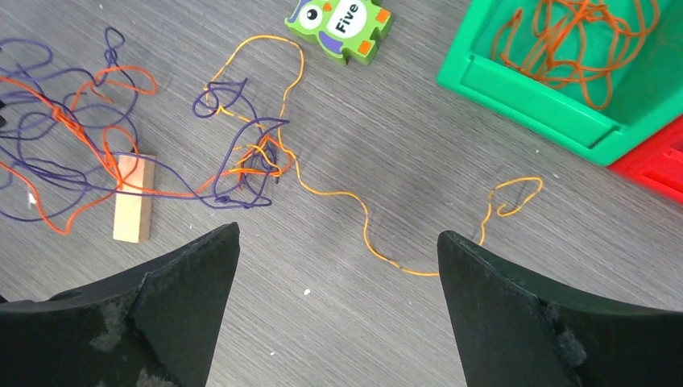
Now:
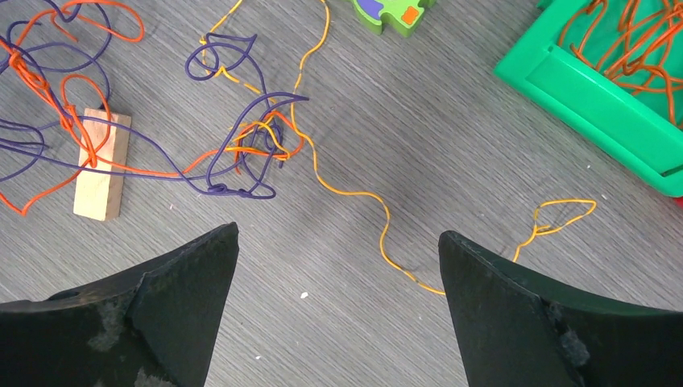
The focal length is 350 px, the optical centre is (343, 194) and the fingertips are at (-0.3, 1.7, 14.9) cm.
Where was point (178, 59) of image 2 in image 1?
[189, 105]
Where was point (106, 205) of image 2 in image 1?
[139, 229]
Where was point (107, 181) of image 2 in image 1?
[138, 207]
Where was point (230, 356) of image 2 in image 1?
[248, 354]
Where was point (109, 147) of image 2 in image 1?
[137, 177]
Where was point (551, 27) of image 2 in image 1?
[467, 40]
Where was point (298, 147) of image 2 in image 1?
[288, 164]
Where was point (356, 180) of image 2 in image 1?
[339, 186]
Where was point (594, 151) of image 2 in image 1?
[539, 138]
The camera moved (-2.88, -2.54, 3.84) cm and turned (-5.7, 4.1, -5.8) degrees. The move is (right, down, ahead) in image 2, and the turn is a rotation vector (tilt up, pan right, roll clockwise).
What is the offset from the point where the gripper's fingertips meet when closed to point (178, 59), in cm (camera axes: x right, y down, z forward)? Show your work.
Same point in image 1: (189, 105)
Lens distortion: small
Corrected for the turn = (189, 105) rotated by (5.7, -4.1, 5.8) degrees = (165, 45)
Parallax in y = 45 − 59 = -14 px
Pixels from centre = 45 − 194 = -149 px
Depth = (focal length × move down − pixels from centre × move ahead) ÷ parallax = (350 × (-2.54) − (-149) × 3.84) ÷ (-14) = (-889 − (-572.16)) ÷ (-14) = -316.84 ÷ (-14) = 22.6 cm
Right of the camera ≈ -10.8 cm
Down from the camera ≈ -8.8 cm
From the fingertips = (right, down, depth) − fingertips = (-10.8, -8.8, 22.6) − (-0.3, 1.7, 14.9) = (-10.5, -10.5, 7.7) cm
Between the fingers? no
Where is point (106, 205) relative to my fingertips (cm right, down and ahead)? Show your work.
Same point in image 1: (139, 229)
Lens distortion: small
Corrected for the turn = (139, 229) rotated by (5.7, -4.1, 5.8) degrees = (104, 172)
Parallax in y = 172 − 205 = -33 px
Pixels from centre = 172 − 194 = -22 px
Depth = (focal length × move down − pixels from centre × move ahead) ÷ parallax = (350 × (-2.54) − (-22) × 3.84) ÷ (-33) = (-889 − (-84.48)) ÷ (-33) = -804.52 ÷ (-33) = 24.4 cm
Right of the camera ≈ -16.7 cm
Down from the camera ≈ 0.8 cm
From the fingertips = (right, down, depth) − fingertips = (-16.7, 0.8, 24.4) − (-0.3, 1.7, 14.9) = (-16.4, -0.9, 9.5) cm
Between the fingers? no
